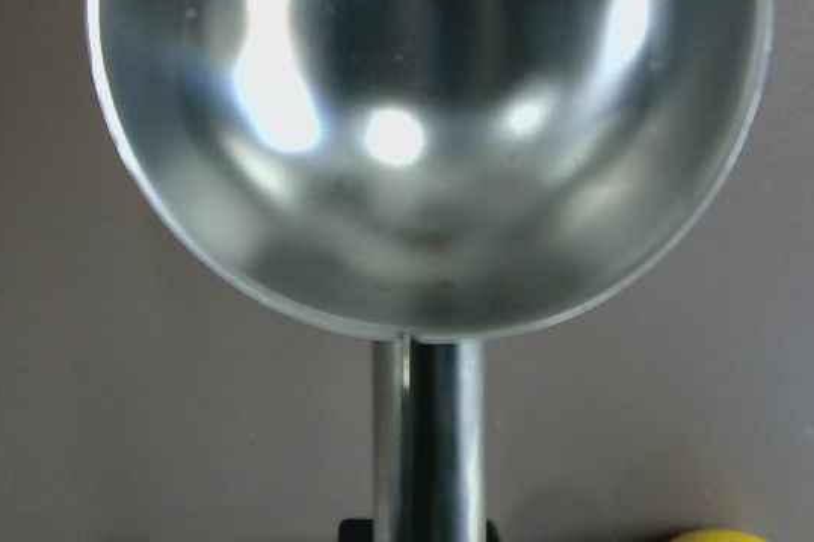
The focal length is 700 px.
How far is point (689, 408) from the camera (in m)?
0.296
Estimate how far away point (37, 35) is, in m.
0.211
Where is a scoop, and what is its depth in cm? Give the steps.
Location: (431, 70)
Endpoints: (135, 178), (722, 178)
Size in pixels = 722 - 135 = 587 px
Physical size: about 12.2 cm
Distance from the camera = focal length * physical size / size in pixels = 700 * 12.2 / 587 = 14.5 cm
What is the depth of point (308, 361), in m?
0.267
